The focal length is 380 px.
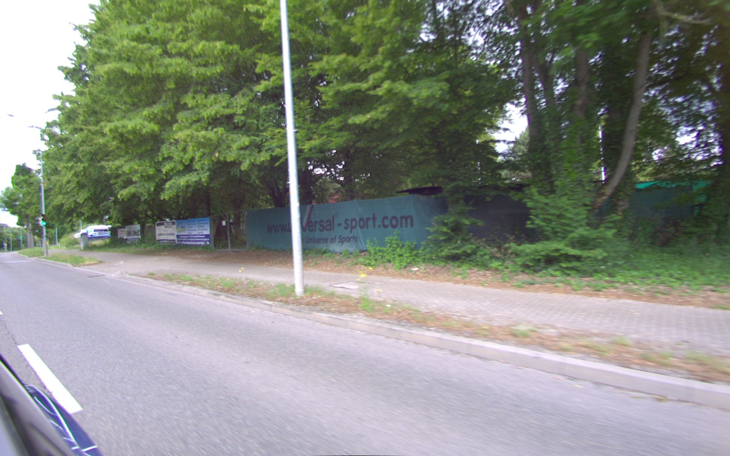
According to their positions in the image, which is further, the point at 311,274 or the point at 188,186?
the point at 188,186

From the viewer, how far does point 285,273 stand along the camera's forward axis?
37.8 ft

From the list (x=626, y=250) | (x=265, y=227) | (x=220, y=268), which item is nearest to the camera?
(x=626, y=250)

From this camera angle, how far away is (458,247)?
9.95 metres

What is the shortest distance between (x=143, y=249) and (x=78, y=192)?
8954 mm

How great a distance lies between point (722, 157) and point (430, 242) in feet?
27.9

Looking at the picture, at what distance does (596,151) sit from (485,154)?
98.5 inches

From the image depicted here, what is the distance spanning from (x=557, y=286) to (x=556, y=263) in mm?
1159

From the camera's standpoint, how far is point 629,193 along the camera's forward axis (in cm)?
1021

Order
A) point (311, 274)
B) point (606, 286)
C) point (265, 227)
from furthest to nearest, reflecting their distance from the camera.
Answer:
1. point (265, 227)
2. point (311, 274)
3. point (606, 286)

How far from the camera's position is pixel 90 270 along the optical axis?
54.8ft

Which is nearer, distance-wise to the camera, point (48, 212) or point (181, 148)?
point (181, 148)

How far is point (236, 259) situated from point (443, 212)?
9.06 metres

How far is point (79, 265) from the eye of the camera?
1890cm

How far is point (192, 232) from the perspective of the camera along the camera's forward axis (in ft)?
76.5

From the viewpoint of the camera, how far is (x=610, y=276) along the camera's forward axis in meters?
7.50

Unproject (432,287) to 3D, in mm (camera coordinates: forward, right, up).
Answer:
(8130, 1570, -1265)

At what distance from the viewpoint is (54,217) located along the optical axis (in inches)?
1389

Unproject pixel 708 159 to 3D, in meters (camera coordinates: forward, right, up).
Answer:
(11.50, 10.57, 1.99)

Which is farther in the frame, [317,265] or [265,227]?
[265,227]

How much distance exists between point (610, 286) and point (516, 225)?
5276 mm

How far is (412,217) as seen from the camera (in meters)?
11.8

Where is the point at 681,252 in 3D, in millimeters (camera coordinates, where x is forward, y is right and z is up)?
(9826, 8356, -637)
